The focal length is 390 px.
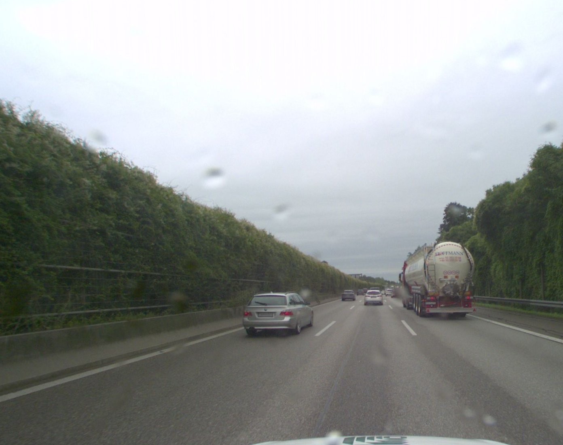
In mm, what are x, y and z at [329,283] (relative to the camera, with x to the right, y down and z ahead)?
(7048, 8541, 55056)

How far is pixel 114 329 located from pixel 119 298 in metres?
1.78

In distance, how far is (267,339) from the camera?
12.3 meters

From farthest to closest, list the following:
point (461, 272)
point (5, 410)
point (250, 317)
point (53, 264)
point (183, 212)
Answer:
point (461, 272), point (183, 212), point (250, 317), point (53, 264), point (5, 410)

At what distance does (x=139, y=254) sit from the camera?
40.4ft

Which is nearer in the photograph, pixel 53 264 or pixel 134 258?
pixel 53 264

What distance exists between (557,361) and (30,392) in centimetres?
918

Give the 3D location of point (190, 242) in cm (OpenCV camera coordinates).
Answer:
(-296, 80, 1474)

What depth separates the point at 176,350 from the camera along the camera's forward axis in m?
10.7

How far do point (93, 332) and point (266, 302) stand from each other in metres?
4.22

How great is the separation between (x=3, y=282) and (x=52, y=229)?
1549 millimetres

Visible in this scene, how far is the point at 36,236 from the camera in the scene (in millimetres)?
9102

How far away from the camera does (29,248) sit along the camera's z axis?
29.1 ft

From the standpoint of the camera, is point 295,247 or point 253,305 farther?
point 295,247

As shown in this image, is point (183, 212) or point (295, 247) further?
point (295, 247)

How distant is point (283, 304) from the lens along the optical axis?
11725 mm

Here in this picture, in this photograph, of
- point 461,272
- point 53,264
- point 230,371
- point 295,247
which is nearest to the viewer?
point 230,371

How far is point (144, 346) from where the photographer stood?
1072 cm

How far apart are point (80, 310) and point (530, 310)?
2273 cm

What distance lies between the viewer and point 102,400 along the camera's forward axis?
19.6ft

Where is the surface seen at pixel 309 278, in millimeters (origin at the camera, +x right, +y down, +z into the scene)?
(3025, 5547, 39552)

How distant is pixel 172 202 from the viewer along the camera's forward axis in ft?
46.4

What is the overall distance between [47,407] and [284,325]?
6740 mm
